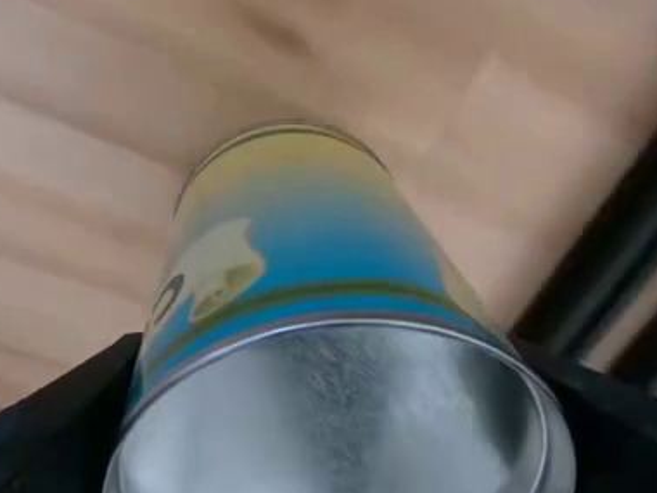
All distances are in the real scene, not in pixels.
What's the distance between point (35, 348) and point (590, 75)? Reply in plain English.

Around 8.7 inches.

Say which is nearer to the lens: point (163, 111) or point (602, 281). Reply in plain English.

Should be point (163, 111).

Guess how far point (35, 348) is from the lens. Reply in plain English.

That's 7.8 inches.

